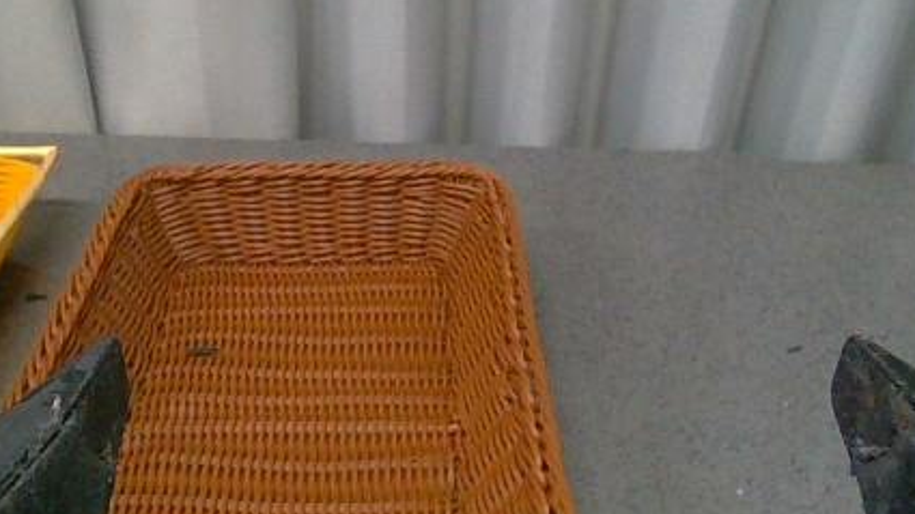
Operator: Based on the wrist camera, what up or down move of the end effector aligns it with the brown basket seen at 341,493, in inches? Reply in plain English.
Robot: Move 10.4 in down.
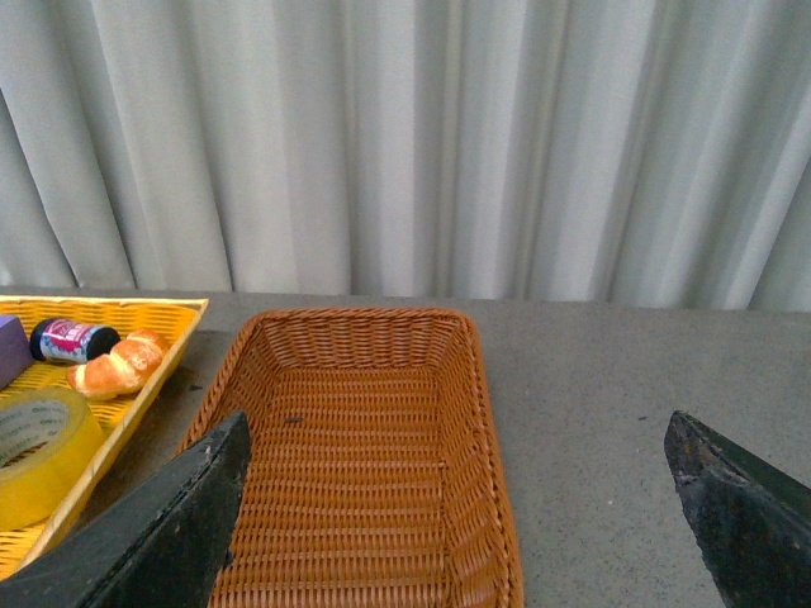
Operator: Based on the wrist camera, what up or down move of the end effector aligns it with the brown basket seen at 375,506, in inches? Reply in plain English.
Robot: Move 10.4 in down.
